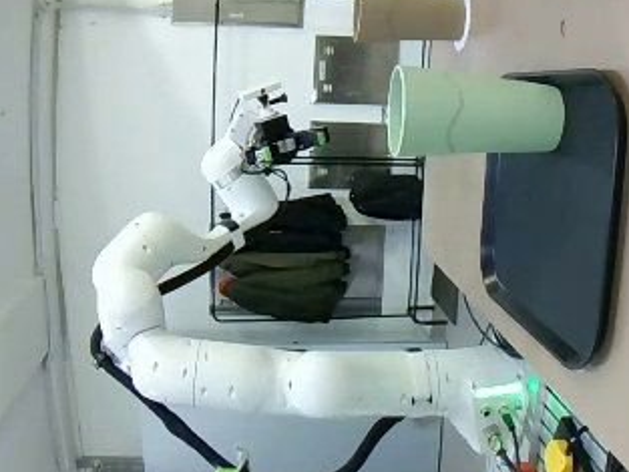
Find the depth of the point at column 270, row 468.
458 centimetres
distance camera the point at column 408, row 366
111 centimetres
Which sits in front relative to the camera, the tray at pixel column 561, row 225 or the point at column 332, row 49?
The tray at pixel column 561, row 225
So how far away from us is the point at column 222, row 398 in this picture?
110 centimetres
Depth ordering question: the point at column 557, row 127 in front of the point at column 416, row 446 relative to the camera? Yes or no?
Yes
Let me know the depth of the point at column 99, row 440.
485 centimetres
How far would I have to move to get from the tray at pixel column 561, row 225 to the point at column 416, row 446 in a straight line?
427 centimetres
